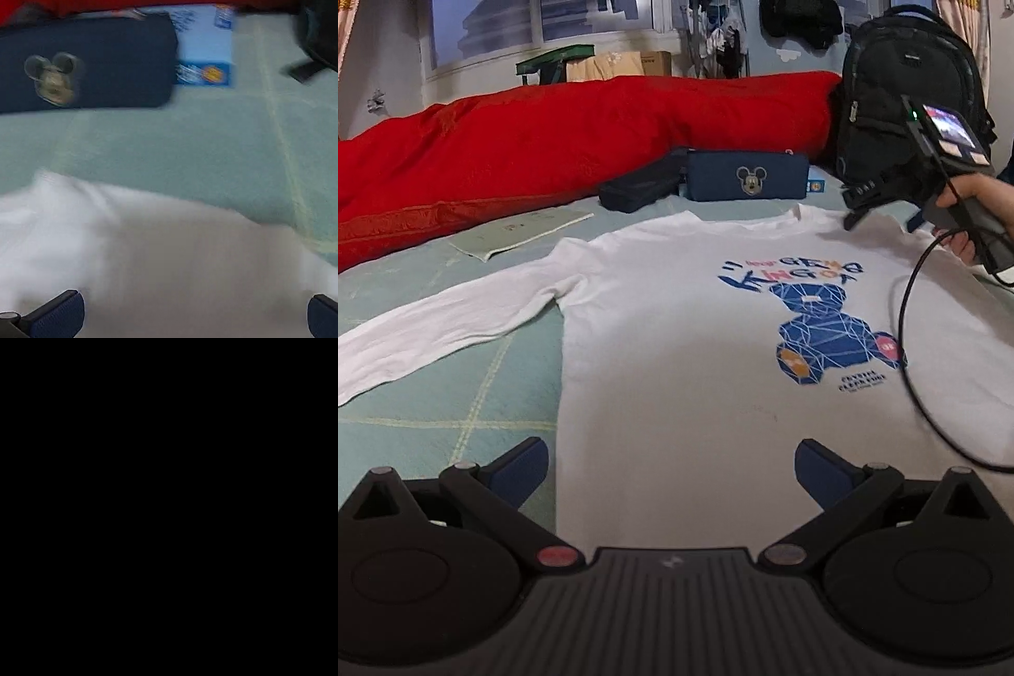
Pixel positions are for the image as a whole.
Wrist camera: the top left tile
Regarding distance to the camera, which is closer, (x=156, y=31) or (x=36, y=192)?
(x=36, y=192)

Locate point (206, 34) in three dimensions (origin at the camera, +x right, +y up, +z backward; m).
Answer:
(0.034, 0.133, -0.325)

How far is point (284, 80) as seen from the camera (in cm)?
30.6

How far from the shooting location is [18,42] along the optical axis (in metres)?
0.26

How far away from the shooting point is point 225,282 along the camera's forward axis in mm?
151

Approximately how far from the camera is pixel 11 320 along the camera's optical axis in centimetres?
8.5

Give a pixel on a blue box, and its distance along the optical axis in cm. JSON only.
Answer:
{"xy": [206, 47], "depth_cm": 30.5}

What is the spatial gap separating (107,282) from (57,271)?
0.03 meters

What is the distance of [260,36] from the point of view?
381mm

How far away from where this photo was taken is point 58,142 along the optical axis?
26.4cm

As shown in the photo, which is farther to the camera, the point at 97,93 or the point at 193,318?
the point at 97,93

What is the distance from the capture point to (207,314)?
141mm

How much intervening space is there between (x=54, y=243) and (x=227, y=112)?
0.540 feet

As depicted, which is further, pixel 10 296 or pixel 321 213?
pixel 321 213

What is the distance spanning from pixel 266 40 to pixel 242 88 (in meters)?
0.12

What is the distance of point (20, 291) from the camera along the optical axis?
0.16 m

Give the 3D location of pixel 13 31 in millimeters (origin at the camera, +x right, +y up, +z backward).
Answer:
(-134, 121, -264)

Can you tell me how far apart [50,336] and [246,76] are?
279 millimetres
